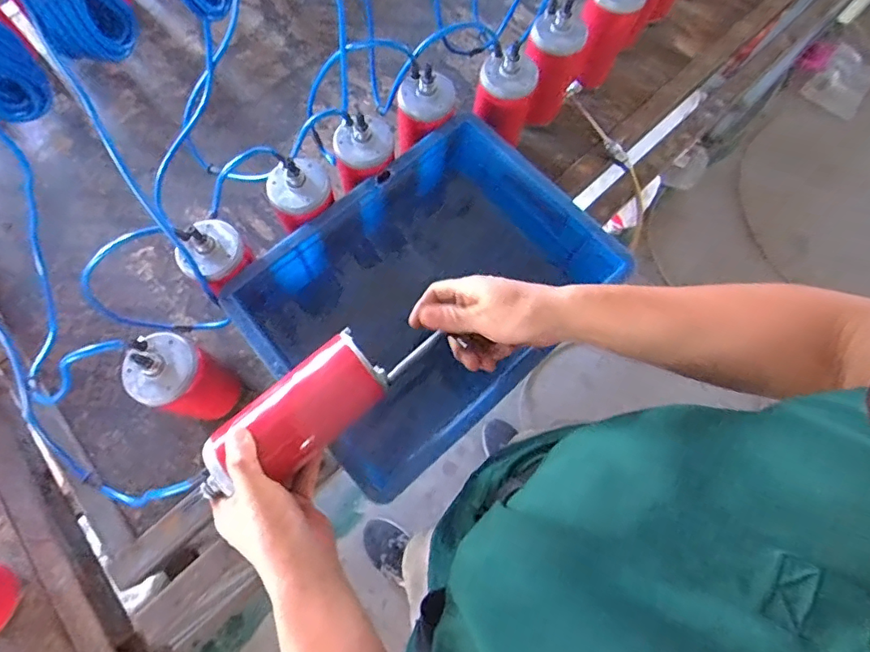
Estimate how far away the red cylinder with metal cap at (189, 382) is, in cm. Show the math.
Opposite edges: (123, 358), (244, 394)
Actual size ~ 15.0 cm
Size in the image = sqrt((244 - 123)**2 + (394 - 358)**2) = 126 px
Focal length ~ 500 px
Distance from the camera = focal length * actual size / size in the image = 500 * 15.0 / 126 = 59.5 cm
